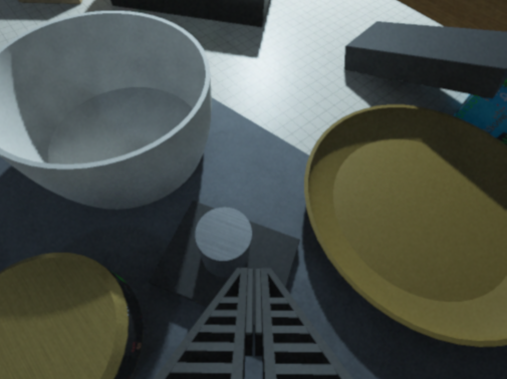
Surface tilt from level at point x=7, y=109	86°
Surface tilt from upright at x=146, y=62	9°
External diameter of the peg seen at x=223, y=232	2.9 cm
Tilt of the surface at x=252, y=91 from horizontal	0°
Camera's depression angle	60°
